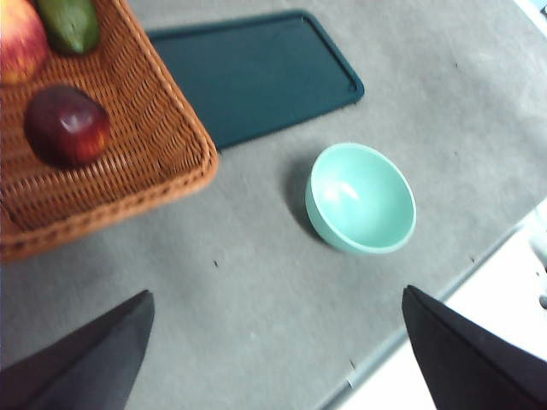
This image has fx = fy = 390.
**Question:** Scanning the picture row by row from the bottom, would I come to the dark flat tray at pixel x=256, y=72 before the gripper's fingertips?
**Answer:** no

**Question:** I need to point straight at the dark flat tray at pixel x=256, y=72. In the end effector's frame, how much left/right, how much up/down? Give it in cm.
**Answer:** 3.0 to the left, 5.7 up

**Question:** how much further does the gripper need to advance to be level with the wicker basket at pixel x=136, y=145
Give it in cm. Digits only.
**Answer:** 26.6

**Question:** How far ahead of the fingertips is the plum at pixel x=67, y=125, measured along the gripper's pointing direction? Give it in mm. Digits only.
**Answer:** 192

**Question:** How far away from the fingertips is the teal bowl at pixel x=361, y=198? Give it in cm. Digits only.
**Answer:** 34.3

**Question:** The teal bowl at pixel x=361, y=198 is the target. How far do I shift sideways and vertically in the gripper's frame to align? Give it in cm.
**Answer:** 9.3 to the right, 7.9 down

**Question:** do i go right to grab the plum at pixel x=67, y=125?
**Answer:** no

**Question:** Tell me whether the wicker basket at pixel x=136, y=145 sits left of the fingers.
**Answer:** yes

